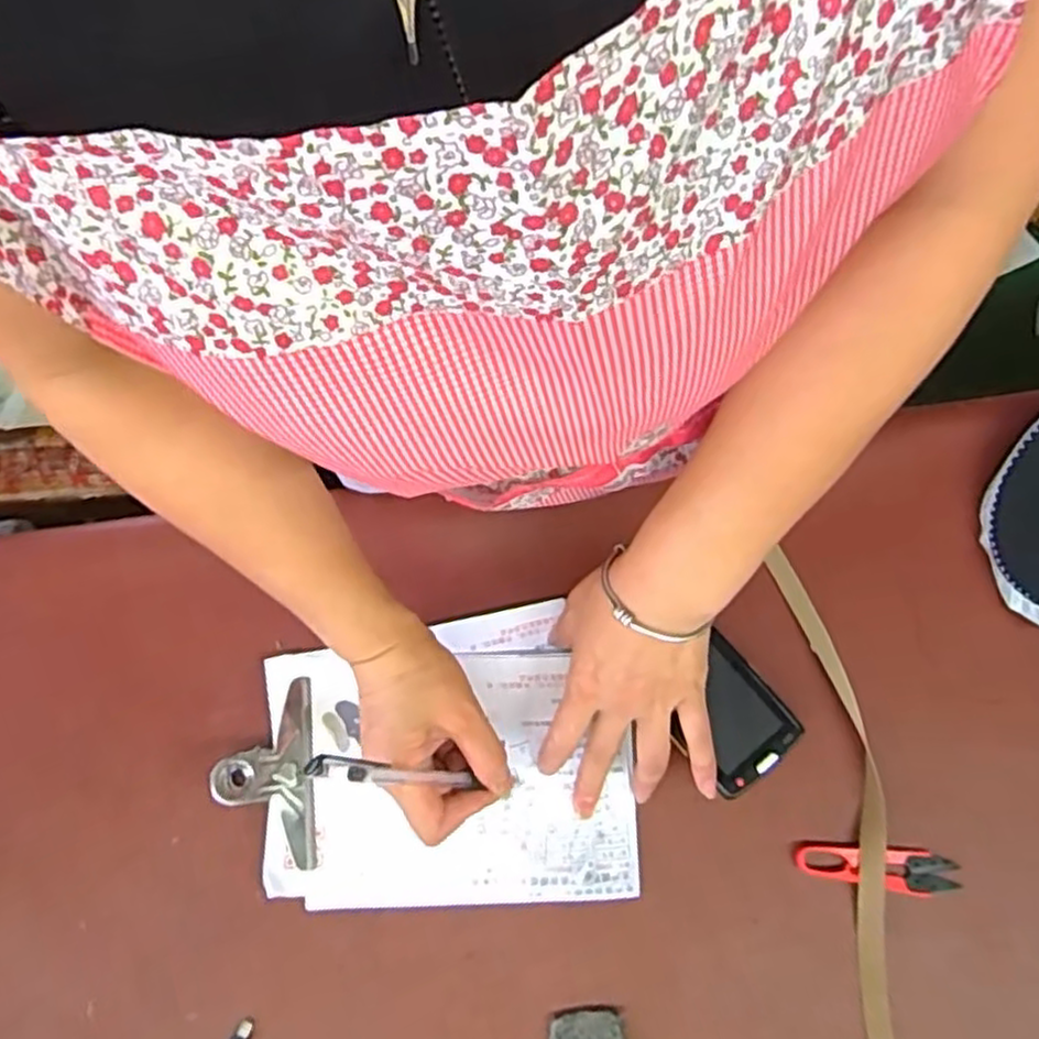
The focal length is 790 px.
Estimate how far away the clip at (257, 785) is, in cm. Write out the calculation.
Endpoints: (298, 676), (307, 871)
True size ~ 12.5 cm
Apparent size = sqrt((307 - 298)**2 + (871 - 676)**2) = 195 px
Depth = focal length * true size / apparent size = 790 * 12.5 / 195 = 50.6 cm
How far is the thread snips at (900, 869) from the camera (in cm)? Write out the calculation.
Endpoints: (791, 858), (961, 882)
True size ~ 10.8 cm
Apparent size = sqrt((961 - 791)**2 + (882 - 858)**2) = 172 px
Depth = focal length * true size / apparent size = 790 * 10.8 / 172 = 49.6 cm
